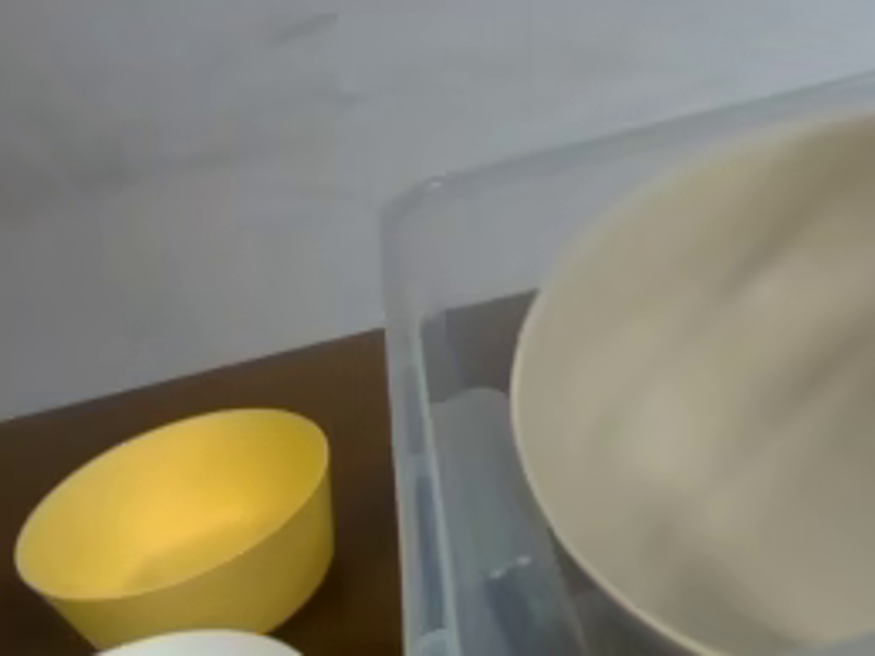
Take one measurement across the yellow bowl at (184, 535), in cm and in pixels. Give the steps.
Real size ≈ 11.3 cm
Opposite edges: (17, 544), (329, 512)
Apparent size = sqrt((329 - 17)^2 + (544 - 512)^2) = 314 px
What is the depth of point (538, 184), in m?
0.374
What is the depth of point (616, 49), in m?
0.581
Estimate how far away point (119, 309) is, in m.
0.618
